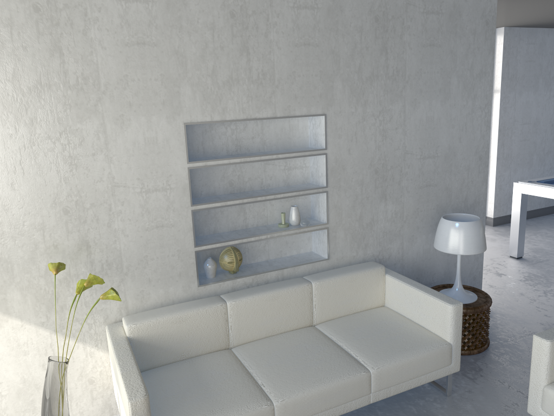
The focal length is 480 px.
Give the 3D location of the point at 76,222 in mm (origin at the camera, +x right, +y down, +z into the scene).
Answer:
(-1070, 79, 2554)

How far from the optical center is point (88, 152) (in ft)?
8.26

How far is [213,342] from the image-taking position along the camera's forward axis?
2772 mm

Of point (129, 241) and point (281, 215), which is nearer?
point (129, 241)

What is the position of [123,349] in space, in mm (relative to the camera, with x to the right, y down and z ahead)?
(-775, 709, 2414)

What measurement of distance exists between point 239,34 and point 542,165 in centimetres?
545

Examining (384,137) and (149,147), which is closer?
(149,147)

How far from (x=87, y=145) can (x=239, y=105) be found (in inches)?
34.5

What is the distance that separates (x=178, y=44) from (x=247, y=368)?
1799 millimetres

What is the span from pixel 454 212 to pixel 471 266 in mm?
533

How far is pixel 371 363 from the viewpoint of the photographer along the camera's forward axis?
8.48ft

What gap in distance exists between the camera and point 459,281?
3396mm

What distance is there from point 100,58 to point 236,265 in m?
1.43

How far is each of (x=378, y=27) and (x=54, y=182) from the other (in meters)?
2.20

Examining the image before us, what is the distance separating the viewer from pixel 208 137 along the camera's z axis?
3002mm

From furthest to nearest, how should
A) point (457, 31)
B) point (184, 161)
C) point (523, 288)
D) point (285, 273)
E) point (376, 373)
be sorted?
1. point (523, 288)
2. point (457, 31)
3. point (285, 273)
4. point (184, 161)
5. point (376, 373)

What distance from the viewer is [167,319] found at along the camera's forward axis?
262 centimetres

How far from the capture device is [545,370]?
2.34 m

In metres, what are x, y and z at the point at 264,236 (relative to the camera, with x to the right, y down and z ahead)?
(-0.08, 0.18, 3.06)

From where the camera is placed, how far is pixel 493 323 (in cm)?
374

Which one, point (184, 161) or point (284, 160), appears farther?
point (284, 160)

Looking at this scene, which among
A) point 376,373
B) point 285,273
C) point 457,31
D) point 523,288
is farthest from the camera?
point 523,288

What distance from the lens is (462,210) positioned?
3779mm
